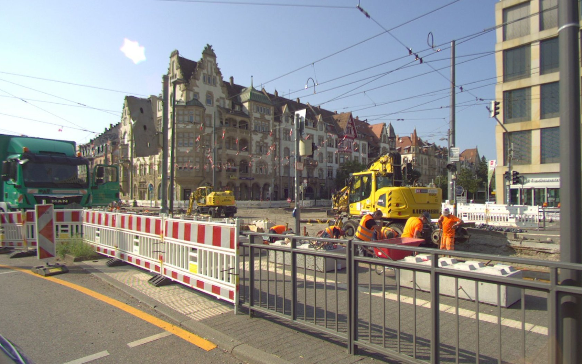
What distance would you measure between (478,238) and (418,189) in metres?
3.67

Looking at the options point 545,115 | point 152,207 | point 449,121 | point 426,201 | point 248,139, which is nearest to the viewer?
point 426,201

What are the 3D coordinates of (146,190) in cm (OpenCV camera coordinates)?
(-2631, 153, 6260)

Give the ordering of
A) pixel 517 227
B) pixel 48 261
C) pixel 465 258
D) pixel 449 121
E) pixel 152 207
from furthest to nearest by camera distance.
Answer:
pixel 152 207 > pixel 449 121 > pixel 517 227 > pixel 465 258 > pixel 48 261

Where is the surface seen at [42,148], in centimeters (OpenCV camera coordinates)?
(-866, -112, 1206)

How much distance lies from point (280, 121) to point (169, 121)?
20630 millimetres

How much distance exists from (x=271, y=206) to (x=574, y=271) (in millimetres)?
44322

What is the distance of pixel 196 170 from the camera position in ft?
174

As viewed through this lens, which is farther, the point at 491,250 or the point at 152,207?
the point at 152,207

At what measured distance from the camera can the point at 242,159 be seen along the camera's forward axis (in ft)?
189

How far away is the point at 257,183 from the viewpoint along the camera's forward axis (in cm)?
5983

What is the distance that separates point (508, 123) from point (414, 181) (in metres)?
24.1

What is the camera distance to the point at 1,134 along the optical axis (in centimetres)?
1198

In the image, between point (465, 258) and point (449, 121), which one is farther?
point (449, 121)

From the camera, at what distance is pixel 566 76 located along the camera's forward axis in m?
2.08

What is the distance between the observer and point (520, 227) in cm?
1549

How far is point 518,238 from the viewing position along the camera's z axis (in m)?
12.6

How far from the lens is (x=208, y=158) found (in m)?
31.4

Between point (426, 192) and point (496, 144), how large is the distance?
23732 millimetres

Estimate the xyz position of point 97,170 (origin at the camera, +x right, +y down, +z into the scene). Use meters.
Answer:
(-7.11, -0.42, 12.68)

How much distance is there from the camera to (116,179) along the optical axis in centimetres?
1359

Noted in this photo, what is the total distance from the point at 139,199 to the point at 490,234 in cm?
6366

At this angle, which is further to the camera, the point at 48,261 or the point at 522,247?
the point at 522,247
